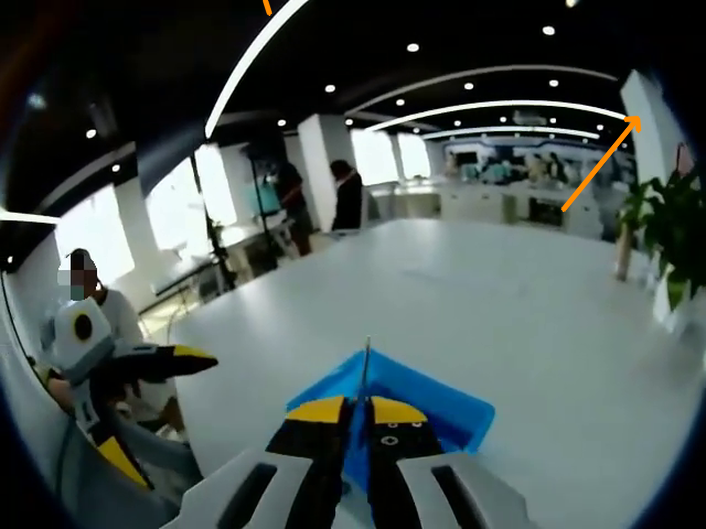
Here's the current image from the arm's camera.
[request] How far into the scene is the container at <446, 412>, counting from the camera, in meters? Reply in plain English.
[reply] 0.198 m.
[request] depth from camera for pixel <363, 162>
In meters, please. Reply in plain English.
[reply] 4.628 m, roughly.
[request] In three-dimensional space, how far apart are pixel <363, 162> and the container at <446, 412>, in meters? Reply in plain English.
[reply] Roughly 5.214 m.
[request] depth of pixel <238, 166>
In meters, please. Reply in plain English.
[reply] 3.525 m.
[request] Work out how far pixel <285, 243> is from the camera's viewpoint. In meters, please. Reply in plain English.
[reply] Close to 2.465 m.
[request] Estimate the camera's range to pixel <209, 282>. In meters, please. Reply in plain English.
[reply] Estimated at 1.978 m.
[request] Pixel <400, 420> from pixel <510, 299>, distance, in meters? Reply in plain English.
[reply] Looks like 0.412 m.
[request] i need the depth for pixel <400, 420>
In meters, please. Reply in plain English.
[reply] Looks like 0.078 m.
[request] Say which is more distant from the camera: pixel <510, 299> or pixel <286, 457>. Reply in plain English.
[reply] I'd go with pixel <510, 299>.
